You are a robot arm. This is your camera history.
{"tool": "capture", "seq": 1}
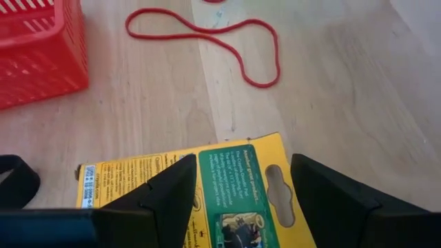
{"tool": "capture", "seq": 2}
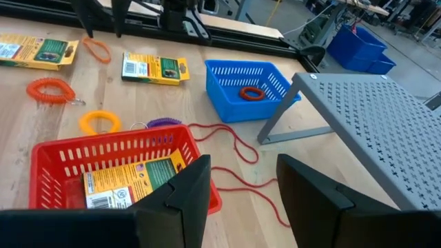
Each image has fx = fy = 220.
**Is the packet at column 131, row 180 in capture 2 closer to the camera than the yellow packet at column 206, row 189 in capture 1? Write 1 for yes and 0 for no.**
0

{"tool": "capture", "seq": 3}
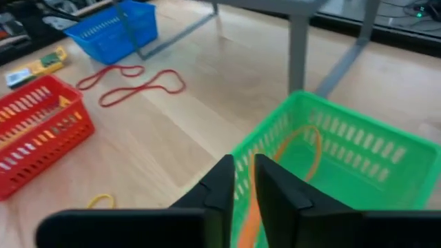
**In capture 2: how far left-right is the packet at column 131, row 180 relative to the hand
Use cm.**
Left by 11.3 cm.

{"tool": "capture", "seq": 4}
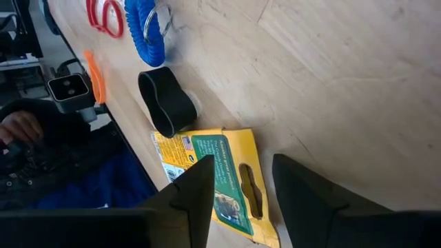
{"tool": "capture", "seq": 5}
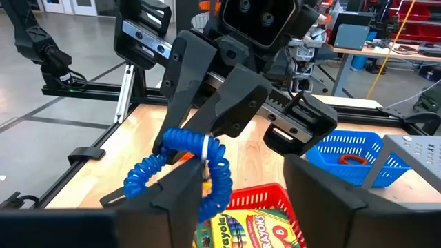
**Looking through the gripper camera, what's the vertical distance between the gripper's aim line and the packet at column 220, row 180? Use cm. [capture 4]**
Down by 2.1 cm.

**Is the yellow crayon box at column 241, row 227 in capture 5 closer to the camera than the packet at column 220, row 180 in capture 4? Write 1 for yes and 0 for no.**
0

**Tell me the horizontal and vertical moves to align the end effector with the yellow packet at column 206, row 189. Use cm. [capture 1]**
Left by 1.9 cm; down by 2.2 cm.

